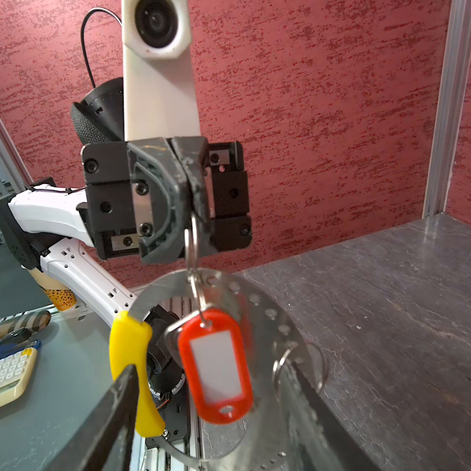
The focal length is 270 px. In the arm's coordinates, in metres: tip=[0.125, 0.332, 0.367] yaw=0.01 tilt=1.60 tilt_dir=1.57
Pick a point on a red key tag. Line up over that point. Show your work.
Red key tag: pixel (221, 395)
Spot straight below the gripper: (206, 392)
Offset right in the image ≈ 0.005 m
Offset up in the image ≈ 0.000 m
Image right, in the arm's axes = (cos(yaw), sin(yaw)) = (cos(0.01), sin(0.01)) = (1.000, 0.010)
Image up, in the arm's axes = (-sin(yaw), cos(yaw)) = (-0.010, 1.000)
Move = offset right × image right + offset up × image up = 0.005 × (1.000, 0.010) + 0.000 × (-0.010, 1.000) = (0.005, 0.000) m
New position = tip + move = (0.125, 0.332) + (0.005, 0.000) = (0.130, 0.332) m
Distance to move = √(0.005² + 0.000²) = 0.005 m
Lined up before moving (within 0.02 m)? 0.005 < 0.02, so yes
